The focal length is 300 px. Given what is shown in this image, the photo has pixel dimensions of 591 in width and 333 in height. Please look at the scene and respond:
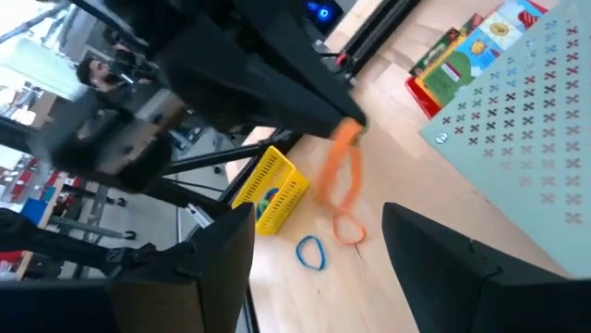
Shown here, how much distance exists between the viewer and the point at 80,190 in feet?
14.30

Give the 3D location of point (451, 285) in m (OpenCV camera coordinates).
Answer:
(0.036, 0.028, 0.068)

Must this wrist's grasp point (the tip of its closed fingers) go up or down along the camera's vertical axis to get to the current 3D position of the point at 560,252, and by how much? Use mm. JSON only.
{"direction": "down", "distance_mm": 31}

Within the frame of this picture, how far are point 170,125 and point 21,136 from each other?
0.50 meters

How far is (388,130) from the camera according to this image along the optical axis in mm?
474

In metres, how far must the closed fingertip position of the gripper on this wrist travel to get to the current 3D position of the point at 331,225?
0.38

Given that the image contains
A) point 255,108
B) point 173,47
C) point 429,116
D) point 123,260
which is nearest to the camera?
point 173,47

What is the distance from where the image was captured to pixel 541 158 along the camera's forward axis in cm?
19.2

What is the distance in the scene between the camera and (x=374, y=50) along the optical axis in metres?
0.58

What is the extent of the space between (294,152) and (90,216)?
4.40 meters

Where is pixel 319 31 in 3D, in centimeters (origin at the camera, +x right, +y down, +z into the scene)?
(20.1, -103.5, 233.6)

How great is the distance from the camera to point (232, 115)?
15.1 centimetres

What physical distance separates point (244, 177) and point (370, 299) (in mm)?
424

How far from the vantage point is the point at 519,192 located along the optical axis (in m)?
0.19

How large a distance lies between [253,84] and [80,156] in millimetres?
79

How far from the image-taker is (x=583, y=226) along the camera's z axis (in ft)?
0.54

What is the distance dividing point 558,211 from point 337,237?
310 millimetres

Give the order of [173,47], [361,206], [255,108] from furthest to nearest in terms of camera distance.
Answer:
[361,206]
[255,108]
[173,47]

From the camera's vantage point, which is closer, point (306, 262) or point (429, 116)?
point (429, 116)

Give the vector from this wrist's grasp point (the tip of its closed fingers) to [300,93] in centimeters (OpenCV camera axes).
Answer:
(-0.8, -4.6, 0.8)

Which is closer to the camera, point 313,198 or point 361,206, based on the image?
point 361,206

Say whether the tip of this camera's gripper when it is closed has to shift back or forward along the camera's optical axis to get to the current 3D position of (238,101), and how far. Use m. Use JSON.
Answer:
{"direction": "forward", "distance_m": 0.033}

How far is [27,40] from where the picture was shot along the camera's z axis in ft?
12.60

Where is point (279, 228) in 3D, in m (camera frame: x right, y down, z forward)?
(-0.028, 0.121, 0.567)

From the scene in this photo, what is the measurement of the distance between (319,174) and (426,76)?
0.25m

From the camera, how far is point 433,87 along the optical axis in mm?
354
